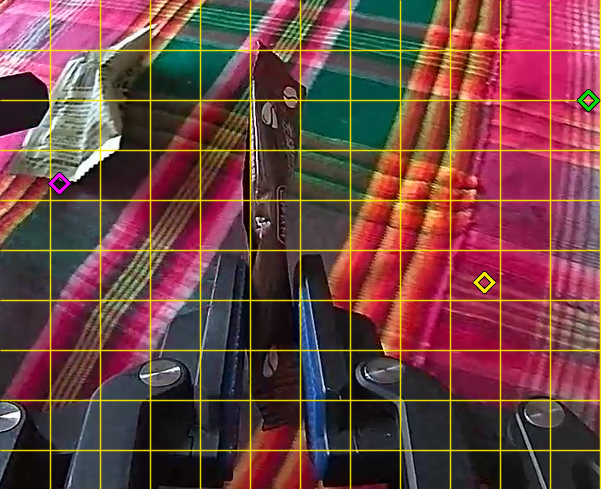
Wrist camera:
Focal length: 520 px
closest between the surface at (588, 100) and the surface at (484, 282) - The surface at (484, 282).
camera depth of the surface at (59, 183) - 18 cm.
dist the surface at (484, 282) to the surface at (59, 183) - 15 cm.
